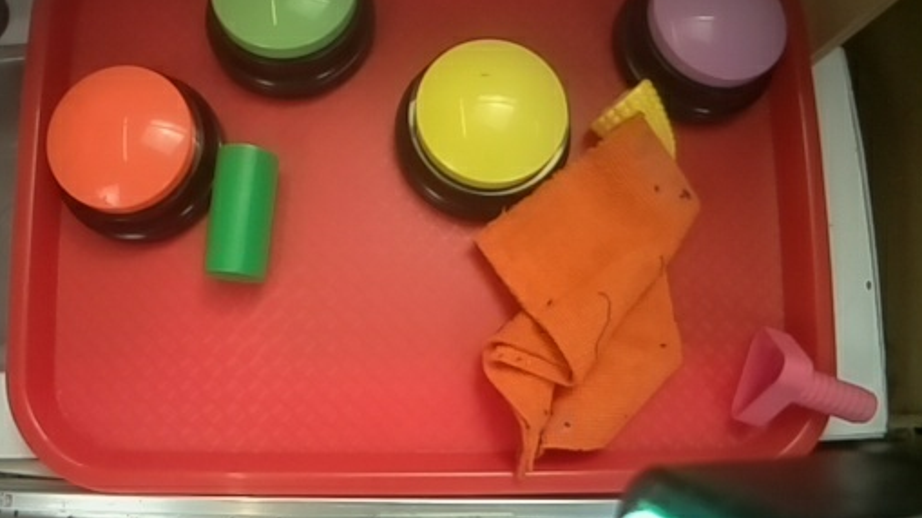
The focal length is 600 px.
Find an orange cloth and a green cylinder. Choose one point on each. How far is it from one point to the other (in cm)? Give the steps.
Orange cloth: at (595, 296), depth: about 26.9 cm
Green cylinder: at (240, 214), depth: about 27.1 cm
Gap in the image plane: about 16.5 cm
Depth gap = 27.1 - 26.9 = 0.2 cm
Distance = sqrt(gap in the image plane^2 + depth gap^2) = sqrt(16.5^2 + 0.2^2) = 16.5 cm
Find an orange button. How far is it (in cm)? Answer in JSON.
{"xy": [124, 142], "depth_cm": 26.7}
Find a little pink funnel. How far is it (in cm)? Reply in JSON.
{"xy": [796, 388], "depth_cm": 27.3}
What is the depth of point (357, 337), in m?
0.295
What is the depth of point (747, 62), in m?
0.276
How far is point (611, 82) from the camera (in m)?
0.305
